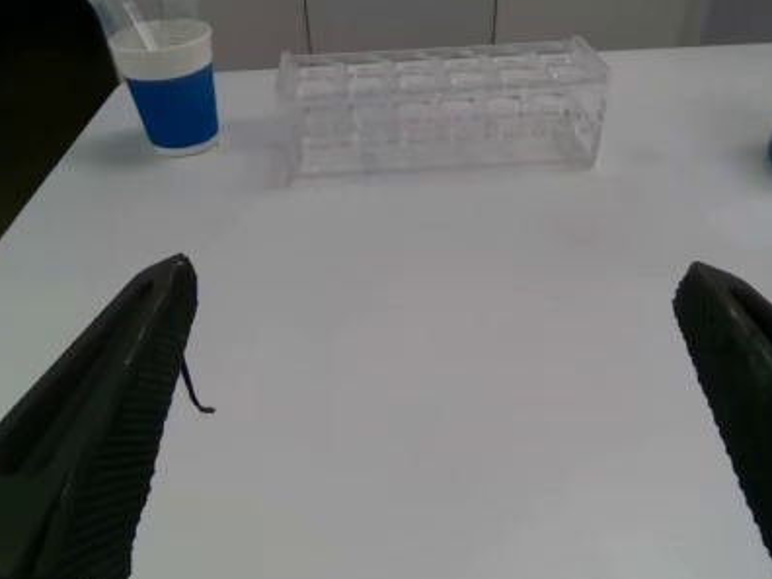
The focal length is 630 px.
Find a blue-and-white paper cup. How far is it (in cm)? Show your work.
Pixel: (168, 73)
Opposite edges: (159, 22), (169, 155)
Size in the image = √((169 - 159)² + (155 - 22)²) = 133 px
True size ≈ 10.4 cm
Depth = focal length × true size / size in the image = 630 × 10.4 / 133 = 49.3 cm
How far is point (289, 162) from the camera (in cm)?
48.1
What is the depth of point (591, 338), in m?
0.343
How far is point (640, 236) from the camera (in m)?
0.410
